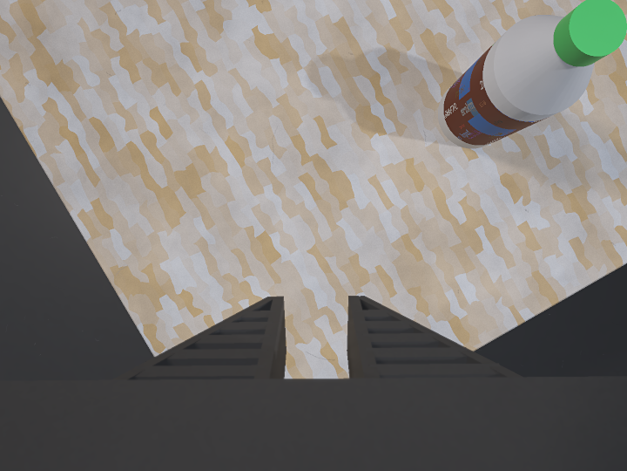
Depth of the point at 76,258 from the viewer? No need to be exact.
38 in
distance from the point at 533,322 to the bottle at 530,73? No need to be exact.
36 in
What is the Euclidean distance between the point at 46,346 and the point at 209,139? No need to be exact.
36 in
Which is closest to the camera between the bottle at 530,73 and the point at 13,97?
the bottle at 530,73
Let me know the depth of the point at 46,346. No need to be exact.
38 in
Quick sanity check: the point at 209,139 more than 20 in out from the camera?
no
